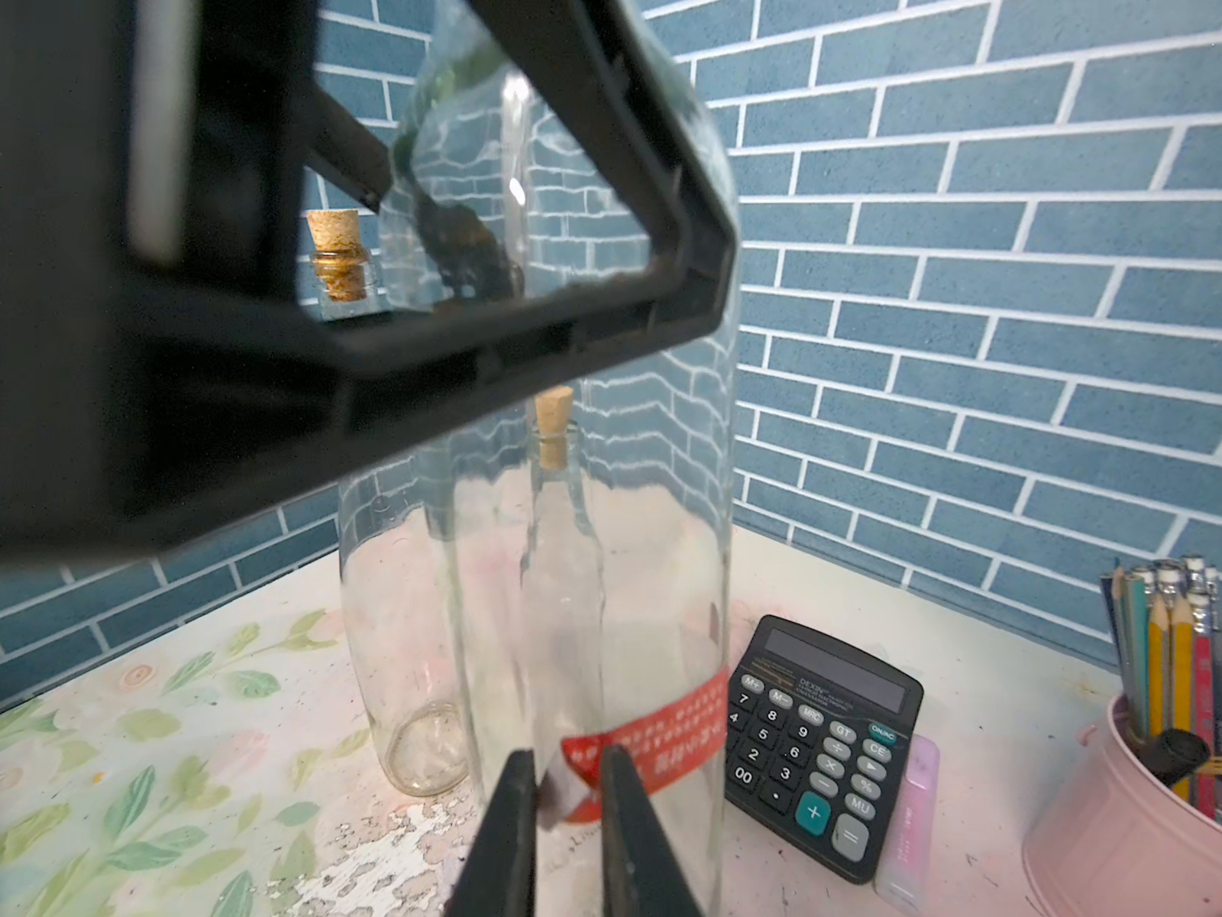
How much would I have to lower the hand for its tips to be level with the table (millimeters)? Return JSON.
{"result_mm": 259}

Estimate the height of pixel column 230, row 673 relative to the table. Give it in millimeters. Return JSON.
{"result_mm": 0}

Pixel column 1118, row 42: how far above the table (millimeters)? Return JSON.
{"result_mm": 432}

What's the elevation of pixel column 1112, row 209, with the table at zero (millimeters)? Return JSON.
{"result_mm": 336}

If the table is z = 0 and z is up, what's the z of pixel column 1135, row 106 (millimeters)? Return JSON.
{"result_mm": 397}

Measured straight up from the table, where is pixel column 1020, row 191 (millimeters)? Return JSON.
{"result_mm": 348}

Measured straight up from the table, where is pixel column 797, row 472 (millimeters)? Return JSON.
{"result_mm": 74}

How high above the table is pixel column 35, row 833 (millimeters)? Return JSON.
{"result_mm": 0}

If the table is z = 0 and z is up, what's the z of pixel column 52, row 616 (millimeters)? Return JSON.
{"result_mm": 30}

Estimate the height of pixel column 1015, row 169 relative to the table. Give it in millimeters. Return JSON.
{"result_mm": 363}

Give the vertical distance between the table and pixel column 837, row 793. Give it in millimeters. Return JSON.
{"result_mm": 20}

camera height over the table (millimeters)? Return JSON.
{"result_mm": 346}

